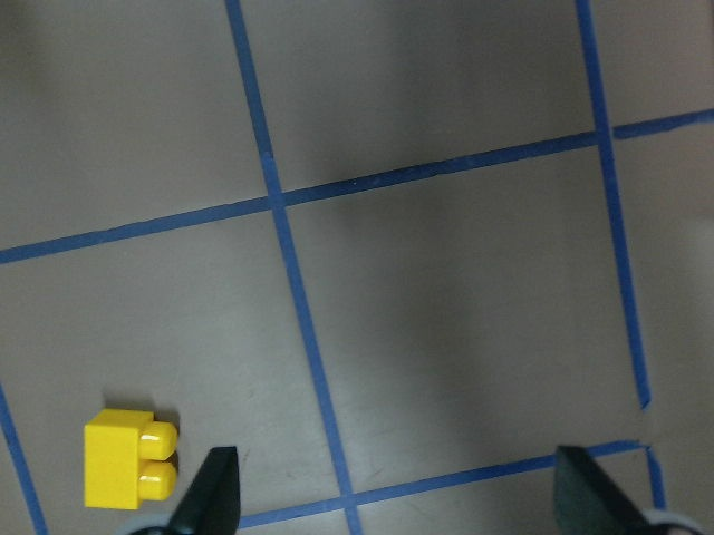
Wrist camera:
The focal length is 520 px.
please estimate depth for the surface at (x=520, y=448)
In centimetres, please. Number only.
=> 40.2
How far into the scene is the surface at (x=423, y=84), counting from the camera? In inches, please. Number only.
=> 14.3
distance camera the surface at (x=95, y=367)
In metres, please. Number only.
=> 0.384
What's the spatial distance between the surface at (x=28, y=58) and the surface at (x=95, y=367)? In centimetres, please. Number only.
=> 22.3
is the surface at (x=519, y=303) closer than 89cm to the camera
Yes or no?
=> yes
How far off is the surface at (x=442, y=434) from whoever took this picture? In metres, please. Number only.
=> 0.399
